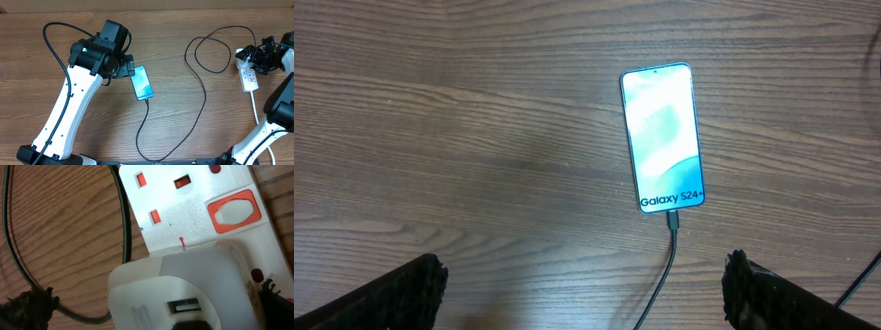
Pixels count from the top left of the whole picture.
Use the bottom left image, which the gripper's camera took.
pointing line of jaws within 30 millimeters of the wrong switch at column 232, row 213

no

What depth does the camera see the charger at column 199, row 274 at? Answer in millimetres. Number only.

77

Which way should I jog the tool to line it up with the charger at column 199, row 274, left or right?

right

